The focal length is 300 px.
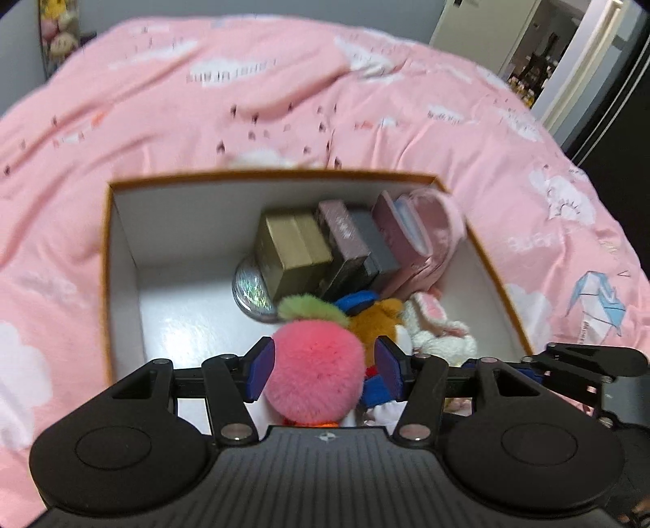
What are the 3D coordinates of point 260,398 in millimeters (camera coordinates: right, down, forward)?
(-56, 106, 235)

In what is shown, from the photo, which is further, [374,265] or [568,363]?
[374,265]

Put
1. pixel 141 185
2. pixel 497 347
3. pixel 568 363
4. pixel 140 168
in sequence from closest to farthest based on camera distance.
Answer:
pixel 568 363
pixel 141 185
pixel 497 347
pixel 140 168

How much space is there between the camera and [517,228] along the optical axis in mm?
292

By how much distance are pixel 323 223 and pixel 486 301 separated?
0.544ft

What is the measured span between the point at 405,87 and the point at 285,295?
669mm

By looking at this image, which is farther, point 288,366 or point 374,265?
point 374,265

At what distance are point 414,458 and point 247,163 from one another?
32.2 centimetres

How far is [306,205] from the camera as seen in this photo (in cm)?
26.1

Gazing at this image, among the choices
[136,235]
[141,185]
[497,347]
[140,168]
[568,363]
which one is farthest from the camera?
[140,168]

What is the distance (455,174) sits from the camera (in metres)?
0.34

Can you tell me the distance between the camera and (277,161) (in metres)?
0.33

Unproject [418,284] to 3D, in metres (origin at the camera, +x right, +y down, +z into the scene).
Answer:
(0.089, 0.013, 0.289)

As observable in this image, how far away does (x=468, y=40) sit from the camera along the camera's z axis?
1.52 m

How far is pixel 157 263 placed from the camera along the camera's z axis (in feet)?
0.84

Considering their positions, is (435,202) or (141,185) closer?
(141,185)

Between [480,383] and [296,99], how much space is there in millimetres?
500

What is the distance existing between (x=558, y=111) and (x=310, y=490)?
356.8cm

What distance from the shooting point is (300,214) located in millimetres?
257

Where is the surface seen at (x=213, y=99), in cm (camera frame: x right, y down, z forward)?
(-18.1, -27.3, 40.2)

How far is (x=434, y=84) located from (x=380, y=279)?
79.7 centimetres

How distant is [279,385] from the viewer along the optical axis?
0.641 ft

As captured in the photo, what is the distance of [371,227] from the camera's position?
0.27 metres
